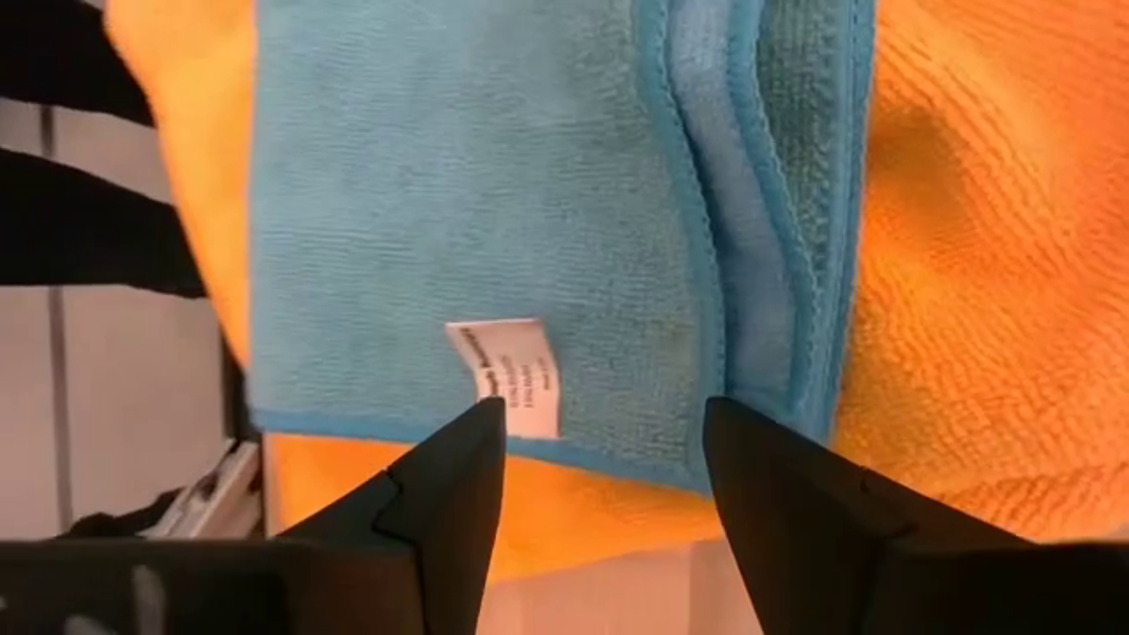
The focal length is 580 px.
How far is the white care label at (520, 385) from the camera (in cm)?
13.2
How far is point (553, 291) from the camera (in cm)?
12.9
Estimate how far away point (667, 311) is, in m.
0.118
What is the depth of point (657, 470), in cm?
12.3
